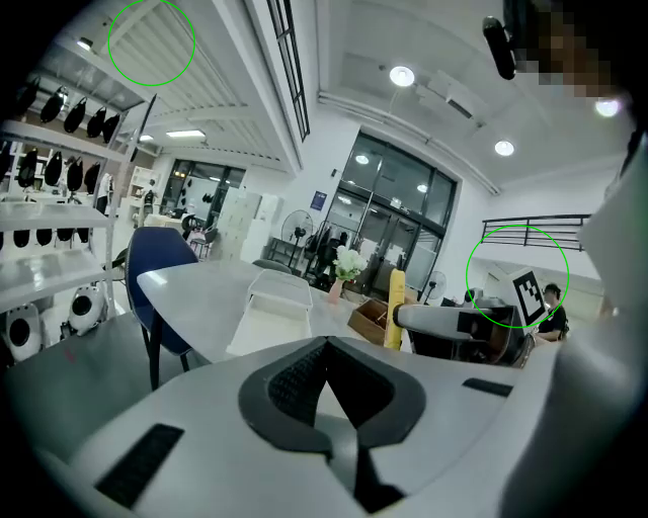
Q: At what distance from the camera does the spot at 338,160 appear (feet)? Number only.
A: 11.7
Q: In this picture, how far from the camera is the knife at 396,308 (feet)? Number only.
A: 0.5
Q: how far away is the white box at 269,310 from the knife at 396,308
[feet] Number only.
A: 1.3
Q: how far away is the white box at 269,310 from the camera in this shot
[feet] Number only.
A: 1.5
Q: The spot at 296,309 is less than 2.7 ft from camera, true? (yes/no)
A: yes
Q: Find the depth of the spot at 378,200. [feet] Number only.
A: 12.6
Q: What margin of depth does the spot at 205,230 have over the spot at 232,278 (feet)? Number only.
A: 10.9
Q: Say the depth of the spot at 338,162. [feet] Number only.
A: 11.8
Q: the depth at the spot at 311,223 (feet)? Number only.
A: 12.1
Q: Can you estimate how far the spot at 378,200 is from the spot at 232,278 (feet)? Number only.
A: 13.5
